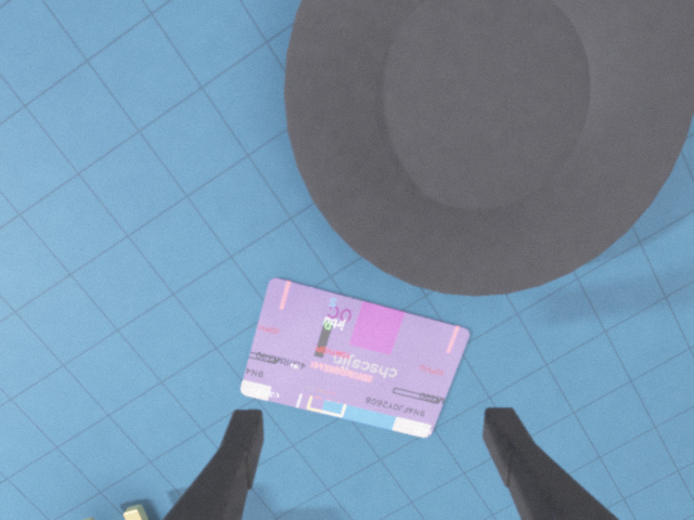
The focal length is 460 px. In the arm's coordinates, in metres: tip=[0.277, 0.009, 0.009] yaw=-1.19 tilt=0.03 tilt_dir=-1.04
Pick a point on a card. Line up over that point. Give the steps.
Card: at (351, 359)
Going straight down, the gripper lands at: (362, 354)
Offset right in the picture ≈ -0.004 m
Offset up in the picture ≈ -0.002 m
Picture right, in the arm's axes = (cos(yaw), sin(yaw)) = (cos(-1.19), sin(-1.19)) = (0.372, -0.928)
Picture up, in the arm's axes = (-sin(yaw), cos(yaw)) = (0.928, 0.372)
Move = offset right * picture right + offset up * picture up = -0.004 * (0.372, -0.928) + (-0.002) * (0.928, 0.372) = (-0.003, 0.003) m
New position = tip + move = (0.277, 0.009) + (-0.003, 0.003) = (0.274, 0.012) m
Distance to move = sqrt((-0.003)^2 + 0.003^2) = 0.004 m
Lined up before moving (within 0.02 m)? 0.004 < 0.02, so yes
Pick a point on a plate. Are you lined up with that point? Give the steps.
Plate: at (487, 130)
Going straight down, the gripper lands at: (362, 354)
Offset right in the picture ≈ 0.046 m
Offset up in the picture ≈ 0.090 m
Picture right, in the arm's axes = (cos(yaw), sin(yaw)) = (cos(-1.19), sin(-1.19)) = (0.372, -0.928)
Picture up, in the arm's axes = (-sin(yaw), cos(yaw)) = (0.928, 0.372)
Move = offset right * picture right + offset up * picture up = 0.046 * (0.372, -0.928) + 0.090 * (0.928, 0.372) = (0.101, -0.009) m
New position = tip + move = (0.277, 0.009) + (0.101, -0.009) = (0.378, 0.000) m
Distance to move = sqrt(0.101^2 + (-0.009)^2) = 0.101 m
Lined up (within 0.02 m)? 0.101 >= 0.02, so no
